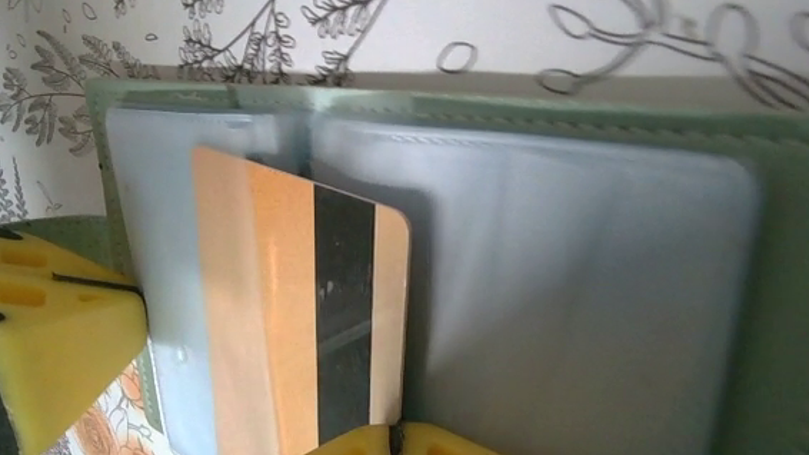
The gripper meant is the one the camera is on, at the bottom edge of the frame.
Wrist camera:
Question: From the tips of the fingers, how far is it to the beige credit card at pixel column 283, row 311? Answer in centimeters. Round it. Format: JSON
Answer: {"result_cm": 4}

